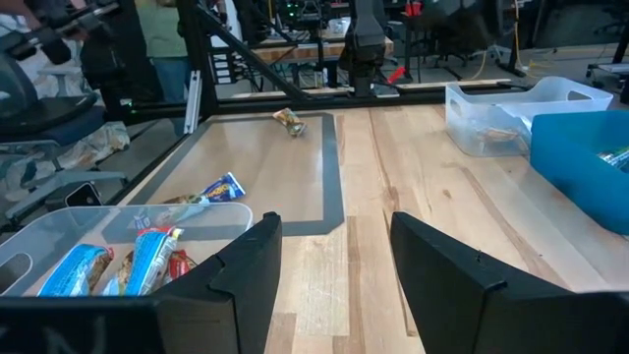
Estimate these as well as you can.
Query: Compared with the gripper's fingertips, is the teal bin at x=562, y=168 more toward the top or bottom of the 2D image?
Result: The teal bin at x=562, y=168 is nearer the top of the 2D image than the gripper's fingertips.
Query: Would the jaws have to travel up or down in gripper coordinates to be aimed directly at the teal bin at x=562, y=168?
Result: You'd move down.
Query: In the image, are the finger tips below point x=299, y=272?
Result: No.
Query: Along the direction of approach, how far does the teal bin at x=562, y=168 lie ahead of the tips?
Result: 26.0 cm forward.
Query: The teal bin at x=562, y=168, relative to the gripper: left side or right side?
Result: It's right for the teal bin at x=562, y=168.
